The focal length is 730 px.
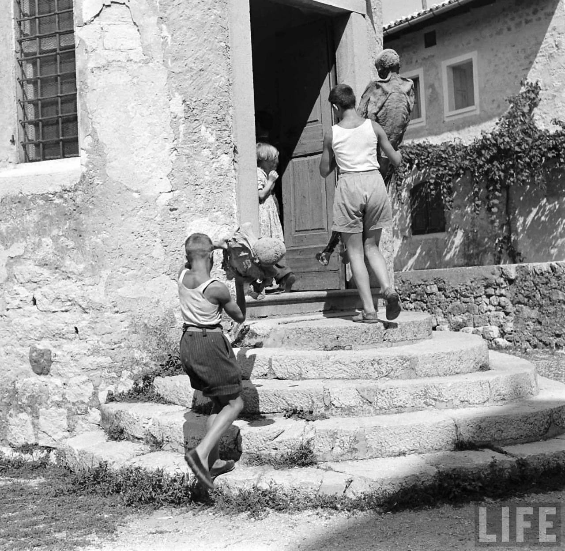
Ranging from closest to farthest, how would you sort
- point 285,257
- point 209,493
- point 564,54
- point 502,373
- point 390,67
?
point 209,493
point 502,373
point 390,67
point 285,257
point 564,54

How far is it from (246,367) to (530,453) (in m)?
1.95

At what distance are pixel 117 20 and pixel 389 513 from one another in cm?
424

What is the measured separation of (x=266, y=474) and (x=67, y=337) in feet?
7.92

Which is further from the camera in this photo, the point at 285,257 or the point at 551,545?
the point at 285,257

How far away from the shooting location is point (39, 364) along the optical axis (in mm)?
5949

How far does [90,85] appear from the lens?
19.1ft

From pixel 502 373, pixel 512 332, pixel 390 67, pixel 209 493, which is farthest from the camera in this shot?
pixel 512 332

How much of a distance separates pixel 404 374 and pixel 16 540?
8.41 feet

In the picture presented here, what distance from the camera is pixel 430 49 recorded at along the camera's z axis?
53.6 feet

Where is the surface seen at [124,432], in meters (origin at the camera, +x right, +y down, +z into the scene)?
(-1.12, 1.11, 5.18)

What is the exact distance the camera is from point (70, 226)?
19.1ft

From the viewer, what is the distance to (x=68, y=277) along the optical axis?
5.84 m

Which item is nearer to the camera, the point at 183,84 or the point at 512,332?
the point at 183,84

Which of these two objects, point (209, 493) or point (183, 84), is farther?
point (183, 84)

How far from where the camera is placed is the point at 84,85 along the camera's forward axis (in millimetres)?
5844

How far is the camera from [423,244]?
53.9 feet

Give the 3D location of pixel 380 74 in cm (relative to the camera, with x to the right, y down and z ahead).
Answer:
(82, -167, 608)

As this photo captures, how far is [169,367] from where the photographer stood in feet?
18.8

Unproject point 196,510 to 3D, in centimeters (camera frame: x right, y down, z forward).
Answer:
(-48, 132, 412)

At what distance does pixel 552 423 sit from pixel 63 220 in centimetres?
394

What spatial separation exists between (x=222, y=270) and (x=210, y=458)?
6.99 ft

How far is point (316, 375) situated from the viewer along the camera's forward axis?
4.94 meters
